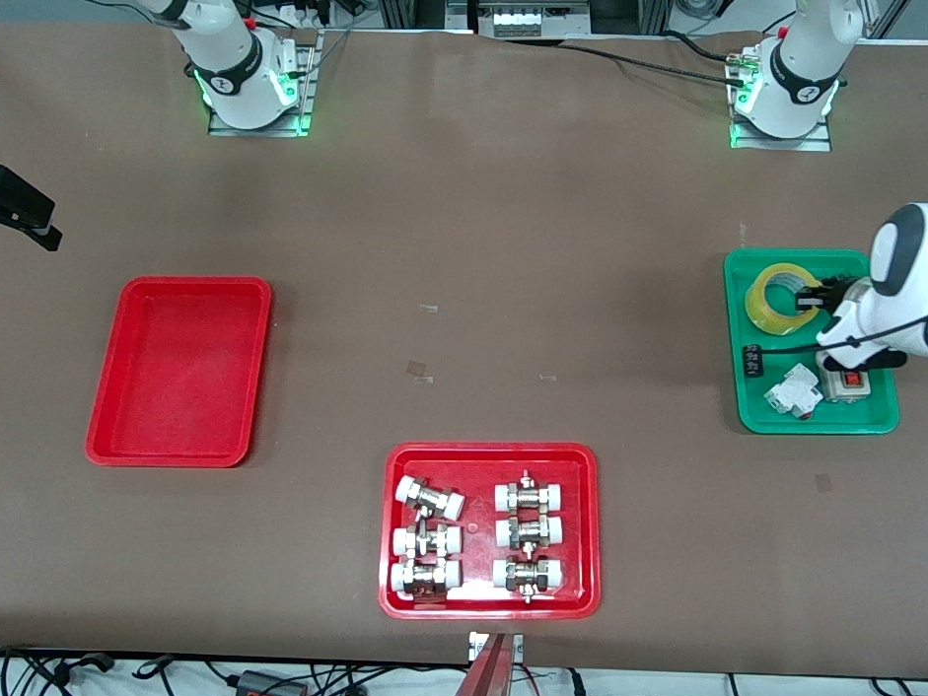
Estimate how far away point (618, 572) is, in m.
1.00
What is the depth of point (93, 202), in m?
1.22
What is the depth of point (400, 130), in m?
1.27
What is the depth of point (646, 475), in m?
1.05
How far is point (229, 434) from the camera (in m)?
1.06
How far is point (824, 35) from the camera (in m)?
1.04
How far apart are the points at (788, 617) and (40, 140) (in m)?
1.61
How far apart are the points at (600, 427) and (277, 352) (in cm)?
57.2
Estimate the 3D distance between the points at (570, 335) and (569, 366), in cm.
5.5
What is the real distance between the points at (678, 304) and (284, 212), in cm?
75.0
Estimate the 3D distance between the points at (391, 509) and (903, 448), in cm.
84.5
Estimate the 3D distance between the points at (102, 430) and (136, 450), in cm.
6.9
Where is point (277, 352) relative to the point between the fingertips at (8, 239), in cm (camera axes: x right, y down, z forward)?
8.8, 11.0, 48.9
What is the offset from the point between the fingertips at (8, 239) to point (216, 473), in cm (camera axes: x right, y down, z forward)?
1.5, 30.8, 41.5
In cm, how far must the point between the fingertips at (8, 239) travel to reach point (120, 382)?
52.0
